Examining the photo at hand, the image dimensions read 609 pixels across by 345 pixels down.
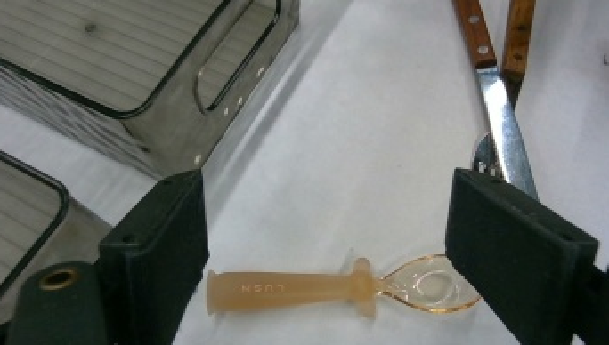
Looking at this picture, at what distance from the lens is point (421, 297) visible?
7.50 inches

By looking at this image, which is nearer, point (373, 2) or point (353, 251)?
point (353, 251)

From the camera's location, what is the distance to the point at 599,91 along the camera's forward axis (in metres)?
0.245

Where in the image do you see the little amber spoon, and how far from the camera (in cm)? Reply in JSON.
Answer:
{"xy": [333, 288], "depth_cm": 18.4}

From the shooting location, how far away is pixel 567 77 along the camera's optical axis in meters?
0.250

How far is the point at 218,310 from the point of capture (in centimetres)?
18.0

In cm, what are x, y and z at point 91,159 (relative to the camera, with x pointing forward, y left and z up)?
(22.4, 12.5, 0.8)

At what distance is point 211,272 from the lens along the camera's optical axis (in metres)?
0.184

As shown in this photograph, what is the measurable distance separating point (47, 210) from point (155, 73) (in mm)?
105

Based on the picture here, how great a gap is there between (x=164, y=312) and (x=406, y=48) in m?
0.238

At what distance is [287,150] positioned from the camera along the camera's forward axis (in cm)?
22.7

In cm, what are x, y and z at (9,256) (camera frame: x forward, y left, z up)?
(19.7, 15.3, -4.4)

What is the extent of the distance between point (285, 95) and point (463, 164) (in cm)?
11.4

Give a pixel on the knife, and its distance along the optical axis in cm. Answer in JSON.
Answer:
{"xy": [495, 114], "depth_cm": 22.8}

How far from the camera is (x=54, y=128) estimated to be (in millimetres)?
227

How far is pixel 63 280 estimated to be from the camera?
0.212 ft

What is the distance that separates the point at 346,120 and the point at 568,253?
0.177 meters

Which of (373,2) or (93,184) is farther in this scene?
(373,2)

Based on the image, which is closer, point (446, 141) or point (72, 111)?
point (72, 111)
